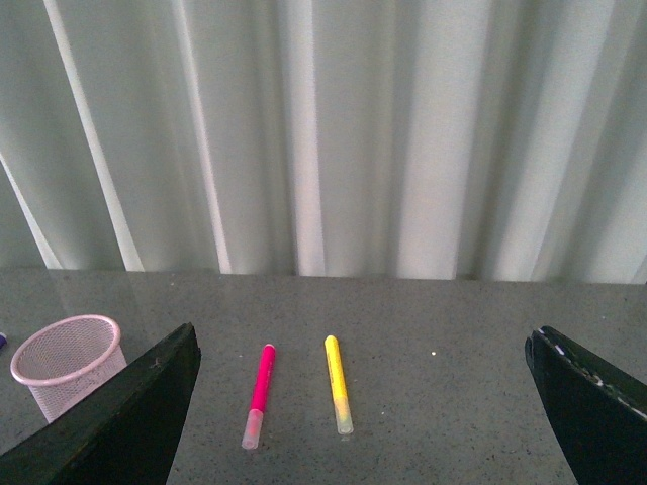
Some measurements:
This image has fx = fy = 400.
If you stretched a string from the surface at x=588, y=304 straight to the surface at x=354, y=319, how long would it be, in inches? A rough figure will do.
13 in.
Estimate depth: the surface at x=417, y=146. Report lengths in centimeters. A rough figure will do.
55 cm.
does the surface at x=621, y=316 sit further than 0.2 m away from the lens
Yes.
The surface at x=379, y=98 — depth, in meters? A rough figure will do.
0.54 m.
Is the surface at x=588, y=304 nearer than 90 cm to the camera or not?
Yes.
